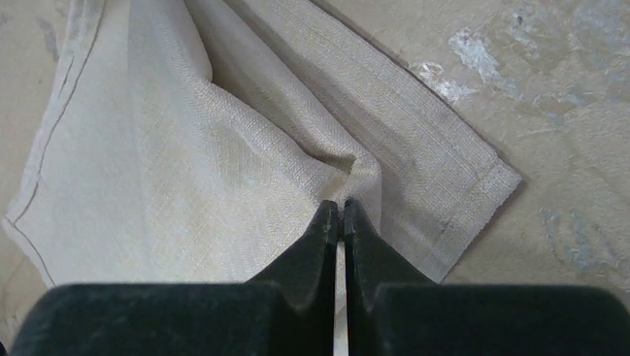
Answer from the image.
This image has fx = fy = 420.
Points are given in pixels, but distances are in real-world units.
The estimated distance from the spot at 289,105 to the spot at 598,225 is 4.9 in.
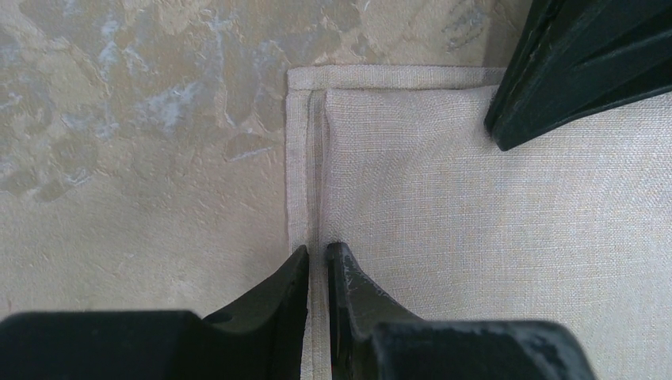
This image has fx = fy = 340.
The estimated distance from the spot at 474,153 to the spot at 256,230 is 4.1 in.
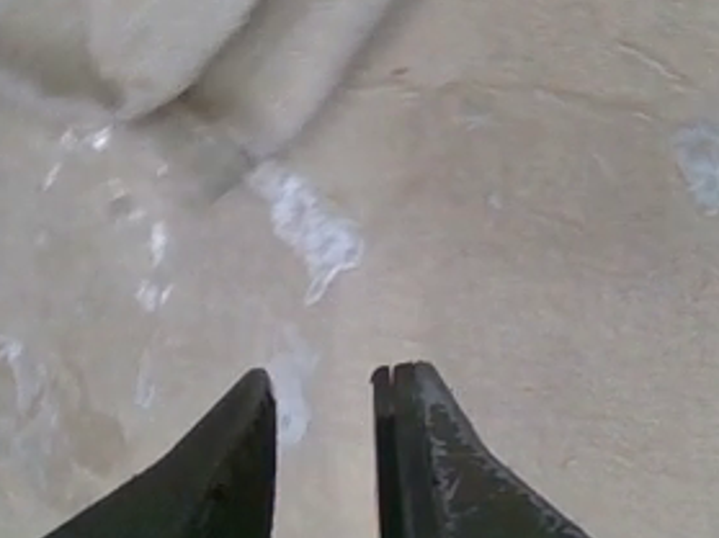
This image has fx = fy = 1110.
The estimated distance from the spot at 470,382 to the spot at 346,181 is 1.7 in.
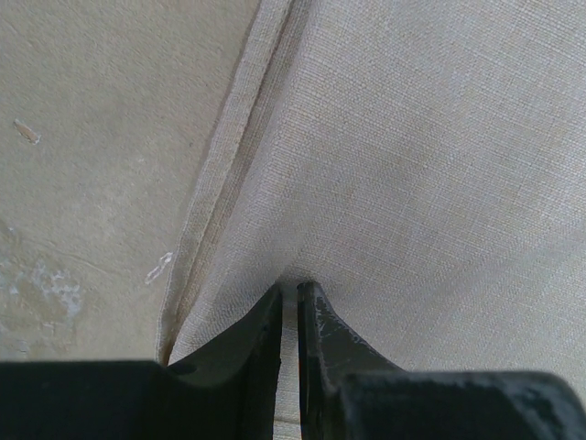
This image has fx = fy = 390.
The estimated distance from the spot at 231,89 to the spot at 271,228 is 2.0 in.
